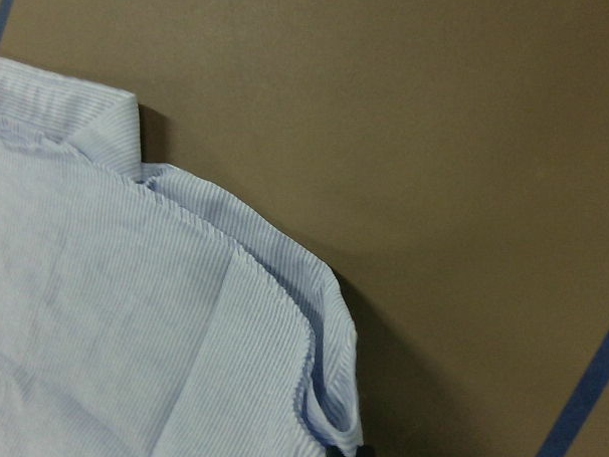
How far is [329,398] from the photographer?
0.193 m

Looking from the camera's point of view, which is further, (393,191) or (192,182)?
(192,182)

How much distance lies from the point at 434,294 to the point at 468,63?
10.8 centimetres

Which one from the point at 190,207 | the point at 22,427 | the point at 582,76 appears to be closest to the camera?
the point at 582,76

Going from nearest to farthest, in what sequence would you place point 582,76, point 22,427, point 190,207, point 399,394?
point 582,76, point 399,394, point 190,207, point 22,427

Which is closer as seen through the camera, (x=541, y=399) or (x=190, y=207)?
(x=541, y=399)

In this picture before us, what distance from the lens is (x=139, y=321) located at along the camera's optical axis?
0.799 feet

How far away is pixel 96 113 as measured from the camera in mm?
263

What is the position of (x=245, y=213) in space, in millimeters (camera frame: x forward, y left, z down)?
(244, 31, -8)

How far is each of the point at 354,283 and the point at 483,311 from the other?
0.061 m

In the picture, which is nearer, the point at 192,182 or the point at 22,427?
the point at 192,182

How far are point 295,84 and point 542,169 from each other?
0.124 meters

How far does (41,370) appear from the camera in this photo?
27.0 cm

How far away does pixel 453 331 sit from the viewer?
21.6 cm

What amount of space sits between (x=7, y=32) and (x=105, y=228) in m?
0.154

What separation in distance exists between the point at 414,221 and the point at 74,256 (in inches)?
7.30

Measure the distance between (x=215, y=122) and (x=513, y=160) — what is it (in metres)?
0.151

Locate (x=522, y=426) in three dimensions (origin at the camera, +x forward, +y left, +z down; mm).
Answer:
(208, -98, 89)

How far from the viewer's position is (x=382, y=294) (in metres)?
0.226

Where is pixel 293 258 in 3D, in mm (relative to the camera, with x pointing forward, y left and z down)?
(232, 5, 15)

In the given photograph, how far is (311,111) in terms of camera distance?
9.27 inches

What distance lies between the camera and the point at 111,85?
272 mm

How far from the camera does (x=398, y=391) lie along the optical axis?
0.225m
